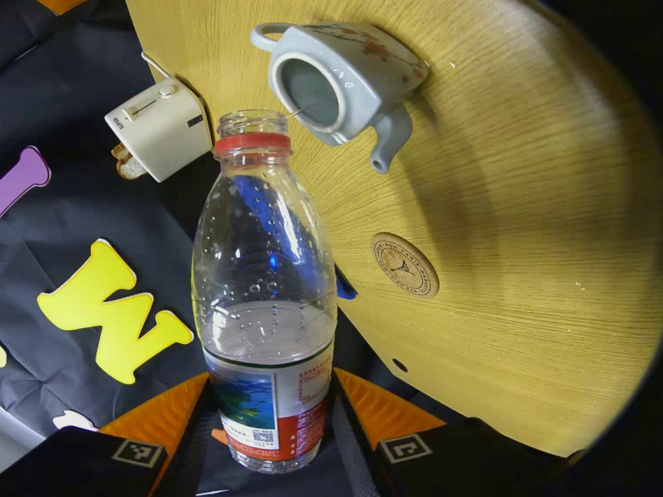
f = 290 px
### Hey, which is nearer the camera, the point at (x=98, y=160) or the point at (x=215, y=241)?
point at (x=215, y=241)

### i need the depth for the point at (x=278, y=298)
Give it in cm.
9.0

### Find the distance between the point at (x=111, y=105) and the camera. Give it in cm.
45.0

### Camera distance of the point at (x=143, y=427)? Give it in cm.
6.3

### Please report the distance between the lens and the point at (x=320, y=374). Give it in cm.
10.2

